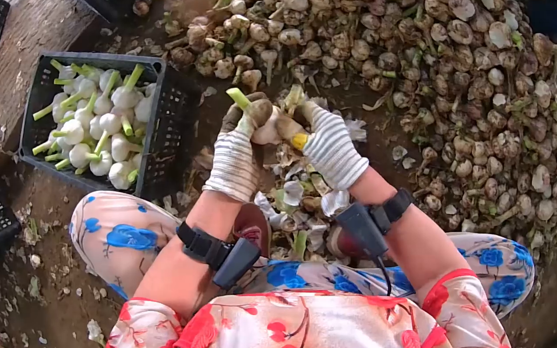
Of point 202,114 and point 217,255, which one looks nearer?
point 217,255

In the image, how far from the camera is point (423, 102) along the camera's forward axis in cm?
60.6

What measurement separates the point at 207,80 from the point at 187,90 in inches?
5.01

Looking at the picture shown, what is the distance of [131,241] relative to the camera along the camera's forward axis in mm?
312

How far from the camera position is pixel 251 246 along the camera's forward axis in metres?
0.33

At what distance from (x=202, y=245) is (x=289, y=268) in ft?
0.42

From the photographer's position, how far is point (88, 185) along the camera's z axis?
18.15 inches

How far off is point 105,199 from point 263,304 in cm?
25.5

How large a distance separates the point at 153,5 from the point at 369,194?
2.595 ft

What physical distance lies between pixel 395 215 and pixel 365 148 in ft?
1.25

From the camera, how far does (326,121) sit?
0.33 m

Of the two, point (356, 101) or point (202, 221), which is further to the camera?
point (356, 101)

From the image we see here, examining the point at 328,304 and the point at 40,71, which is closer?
the point at 328,304

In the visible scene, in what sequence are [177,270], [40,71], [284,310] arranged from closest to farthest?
[284,310] → [177,270] → [40,71]

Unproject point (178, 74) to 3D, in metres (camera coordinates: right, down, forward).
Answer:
(-0.202, -0.207, 0.503)

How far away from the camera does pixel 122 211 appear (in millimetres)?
320

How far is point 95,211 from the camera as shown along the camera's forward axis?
0.30m

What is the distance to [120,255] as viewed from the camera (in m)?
0.30

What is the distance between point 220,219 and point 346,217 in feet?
0.50

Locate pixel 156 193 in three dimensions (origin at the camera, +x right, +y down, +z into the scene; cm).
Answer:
(-27.4, 4.5, 56.4)

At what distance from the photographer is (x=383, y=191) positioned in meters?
0.31

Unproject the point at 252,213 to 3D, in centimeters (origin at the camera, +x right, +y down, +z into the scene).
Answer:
(-6.0, 9.2, 62.4)

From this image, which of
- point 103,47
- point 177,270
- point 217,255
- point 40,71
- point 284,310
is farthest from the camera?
point 103,47
